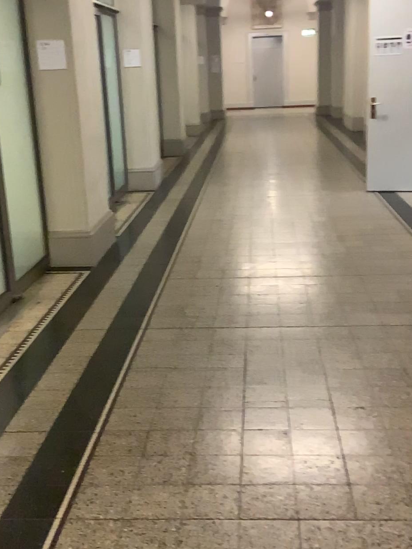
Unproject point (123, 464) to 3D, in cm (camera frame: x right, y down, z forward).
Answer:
(-32, 75, 283)

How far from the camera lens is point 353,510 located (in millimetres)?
2478

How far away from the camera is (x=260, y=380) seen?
3.50 meters

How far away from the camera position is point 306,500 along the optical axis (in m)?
2.55

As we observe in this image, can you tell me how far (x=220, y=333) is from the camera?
13.4 feet

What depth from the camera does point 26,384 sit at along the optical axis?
11.7 ft

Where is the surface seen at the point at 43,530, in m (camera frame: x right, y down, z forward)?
(-0.55, 0.86, 2.44)

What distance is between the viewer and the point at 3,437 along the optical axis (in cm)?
305

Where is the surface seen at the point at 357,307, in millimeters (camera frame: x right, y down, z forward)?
(939, 203, 4399)

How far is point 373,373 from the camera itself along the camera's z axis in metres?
3.50

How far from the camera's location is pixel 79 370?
12.1 feet

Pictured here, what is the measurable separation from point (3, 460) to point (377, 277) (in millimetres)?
2957

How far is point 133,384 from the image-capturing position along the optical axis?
11.6 feet
